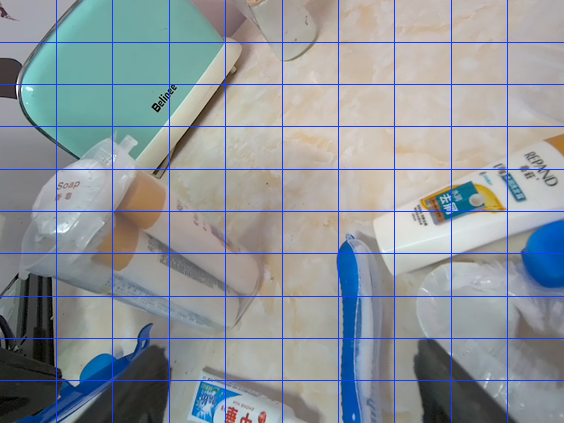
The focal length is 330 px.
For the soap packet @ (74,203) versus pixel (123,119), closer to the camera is the soap packet @ (74,203).
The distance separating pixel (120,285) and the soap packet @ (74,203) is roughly 5.1 cm.
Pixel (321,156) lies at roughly 29.6 cm from the camera.
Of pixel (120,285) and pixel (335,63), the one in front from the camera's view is pixel (120,285).
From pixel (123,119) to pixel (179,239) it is 28.6 cm.
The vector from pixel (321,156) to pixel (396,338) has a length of 15.8 cm.
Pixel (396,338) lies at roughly 19.0 cm from the camera.
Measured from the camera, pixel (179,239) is 21.1 cm away.
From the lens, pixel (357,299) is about 19.6 cm away.
